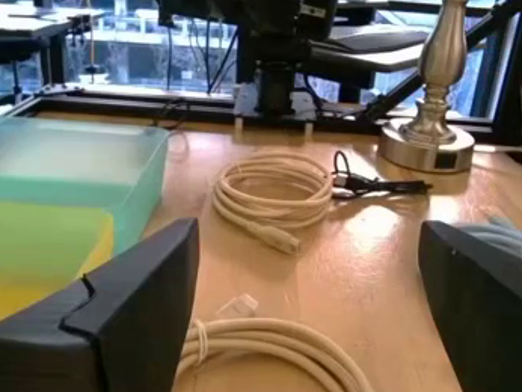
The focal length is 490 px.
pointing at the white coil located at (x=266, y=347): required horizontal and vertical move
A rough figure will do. Left 1 centimetre and down 17 centimetres
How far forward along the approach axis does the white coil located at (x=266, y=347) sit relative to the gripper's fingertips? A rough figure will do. 16 centimetres
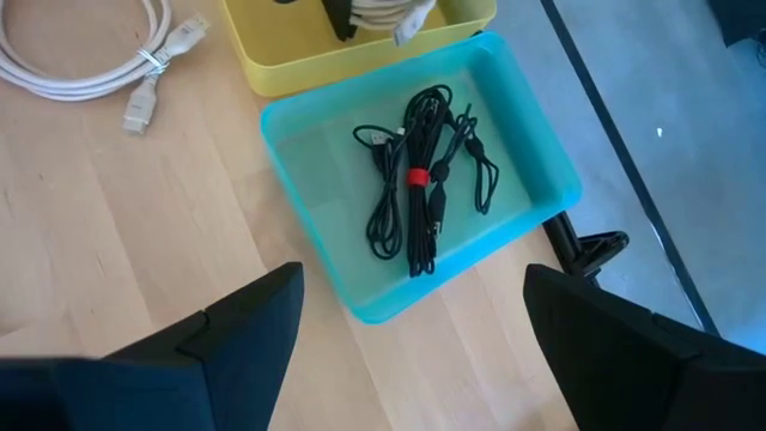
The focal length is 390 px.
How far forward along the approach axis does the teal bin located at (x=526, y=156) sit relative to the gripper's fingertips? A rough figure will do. 30 centimetres
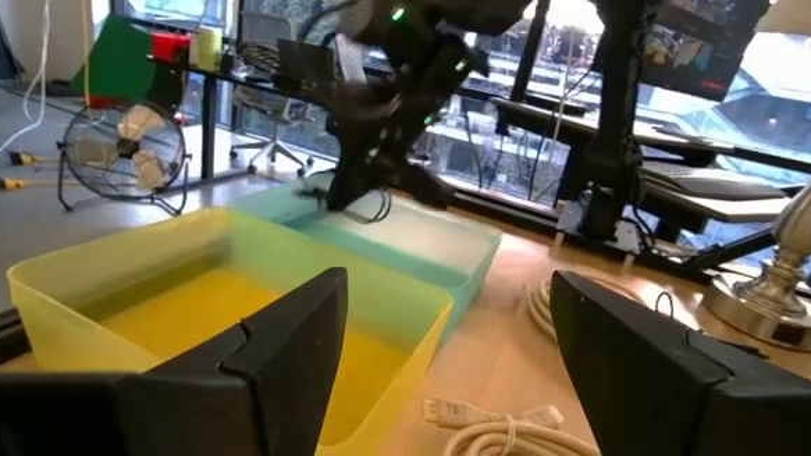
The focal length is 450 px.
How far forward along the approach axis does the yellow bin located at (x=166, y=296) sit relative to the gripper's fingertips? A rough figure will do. 25 centimetres
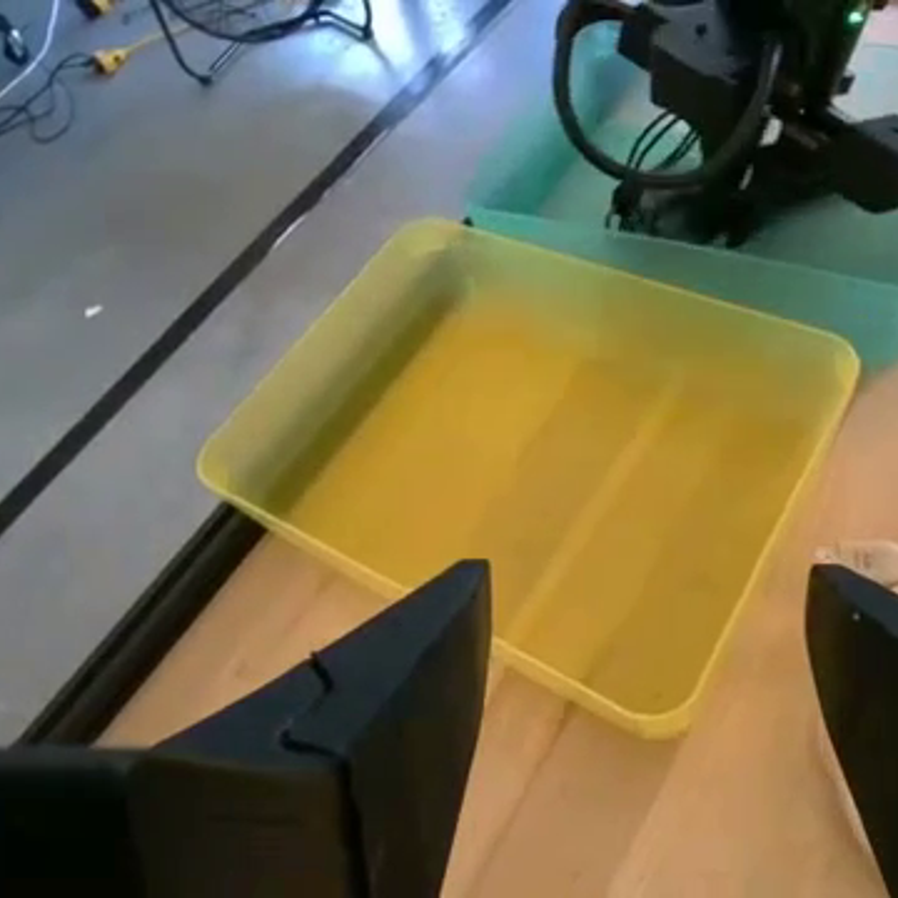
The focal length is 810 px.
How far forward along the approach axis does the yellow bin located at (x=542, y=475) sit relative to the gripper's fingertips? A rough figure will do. 29 centimetres
